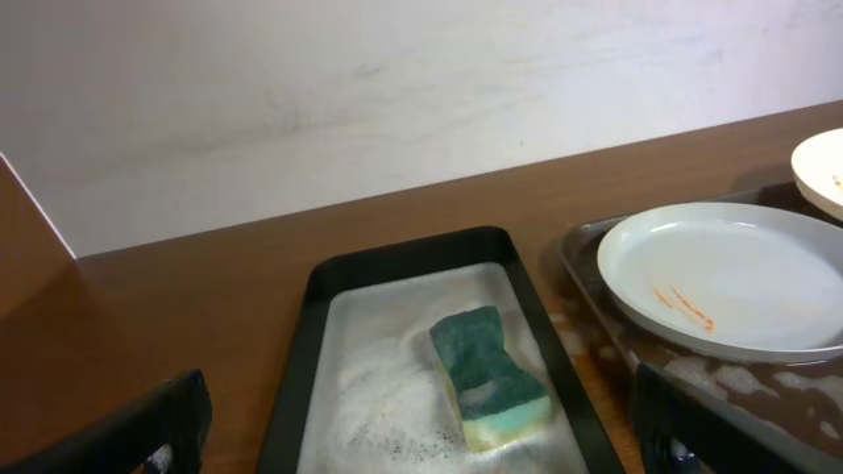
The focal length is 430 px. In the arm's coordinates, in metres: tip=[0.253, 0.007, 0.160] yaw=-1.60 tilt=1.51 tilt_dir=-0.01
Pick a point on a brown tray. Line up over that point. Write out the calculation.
Brown tray: at (578, 257)
Spot straight below the gripper: below the image
Error right in the image ≈ 0.116 m
Error up in the image ≈ 0.275 m
Image right, in the arm's axes = (cos(yaw), sin(yaw)) = (cos(-1.60), sin(-1.60)) = (-0.029, -1.000)
Image up, in the arm's axes = (-sin(yaw), cos(yaw)) = (1.000, -0.029)
Move = error right × image right + error up × image up = 0.116 × (-0.029, -1.000) + 0.275 × (1.000, -0.029) = (0.272, -0.124) m
Target = tip + move = (0.253, 0.007) + (0.272, -0.124) = (0.525, -0.117) m
Distance to move = √(0.272² + (-0.124)²) = 0.299 m
Lined up before moving (within 0.02 m)? 0.299 ≥ 0.02, so no
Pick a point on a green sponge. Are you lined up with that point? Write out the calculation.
Green sponge: at (488, 375)
Spot straight below the gripper: below the image
Error right in the image ≈ 0.014 m
Error up in the image ≈ 0.121 m
Image right, in the arm's axes = (cos(yaw), sin(yaw)) = (cos(-1.60), sin(-1.60)) = (-0.029, -1.000)
Image up, in the arm's axes = (-sin(yaw), cos(yaw)) = (1.000, -0.029)
Move = error right × image right + error up × image up = 0.014 × (-0.029, -1.000) + 0.121 × (1.000, -0.029) = (0.121, -0.018) m
Target = tip + move = (0.253, 0.007) + (0.121, -0.018) = (0.374, -0.011) m
Distance to move = √(0.121² + (-0.018)²) = 0.122 m
Lined up (within 0.02 m)? 0.122 ≥ 0.02, so no
